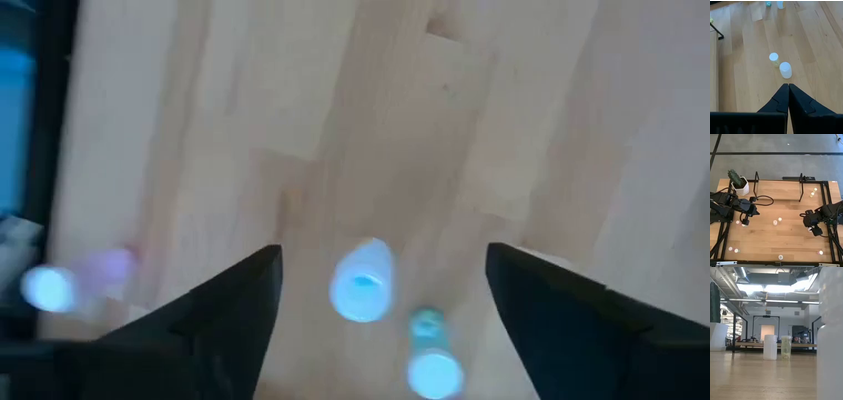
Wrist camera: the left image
Distance between end-effector fingertips and the whitish bottle at (x=363, y=281), in m? A rough figure will do.
Answer: 0.08 m
